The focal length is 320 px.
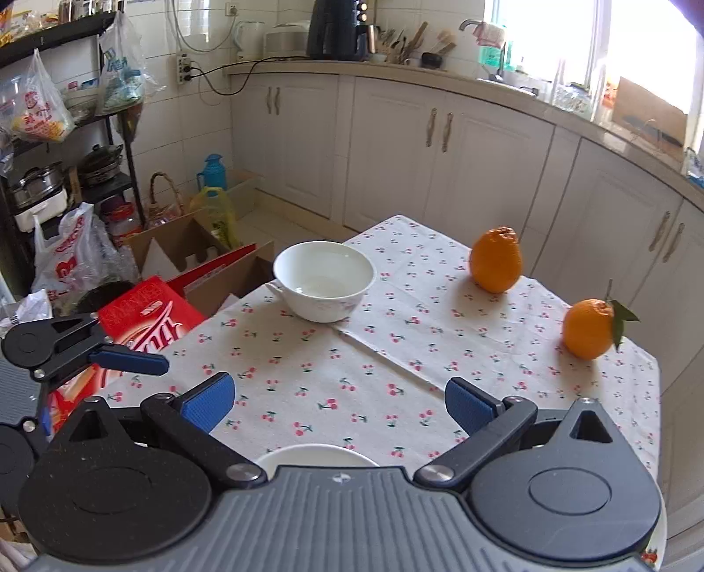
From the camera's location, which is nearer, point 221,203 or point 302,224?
point 221,203

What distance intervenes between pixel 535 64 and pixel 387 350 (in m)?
1.502

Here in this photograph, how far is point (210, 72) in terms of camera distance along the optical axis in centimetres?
132.0

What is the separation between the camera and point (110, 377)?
431 millimetres

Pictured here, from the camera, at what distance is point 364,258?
0.387 metres

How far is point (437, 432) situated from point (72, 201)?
137.5 centimetres

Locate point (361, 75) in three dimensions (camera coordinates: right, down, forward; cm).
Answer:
(7.8, -83.8, 100.2)

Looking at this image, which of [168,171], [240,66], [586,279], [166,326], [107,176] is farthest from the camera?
[168,171]

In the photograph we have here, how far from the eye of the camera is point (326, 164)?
4.502ft

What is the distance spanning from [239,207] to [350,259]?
1.473 m

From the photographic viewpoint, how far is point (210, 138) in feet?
5.198

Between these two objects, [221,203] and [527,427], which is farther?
[221,203]

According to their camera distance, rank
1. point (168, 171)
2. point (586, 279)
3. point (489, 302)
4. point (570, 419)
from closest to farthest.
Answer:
point (570, 419)
point (489, 302)
point (586, 279)
point (168, 171)

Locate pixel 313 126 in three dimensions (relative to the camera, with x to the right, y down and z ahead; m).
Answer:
(-0.121, -0.775, 1.302)

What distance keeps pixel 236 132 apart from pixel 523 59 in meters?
1.565

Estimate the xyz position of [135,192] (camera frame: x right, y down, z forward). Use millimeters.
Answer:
(-854, -454, 1116)

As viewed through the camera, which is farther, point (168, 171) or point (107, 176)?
point (168, 171)

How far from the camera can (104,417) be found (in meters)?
0.068

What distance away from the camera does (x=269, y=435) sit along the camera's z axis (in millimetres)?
267

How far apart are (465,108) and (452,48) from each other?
24.55 inches

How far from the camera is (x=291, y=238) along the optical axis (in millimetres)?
1590

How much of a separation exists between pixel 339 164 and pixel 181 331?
3.510 feet

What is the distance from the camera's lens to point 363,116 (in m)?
1.128
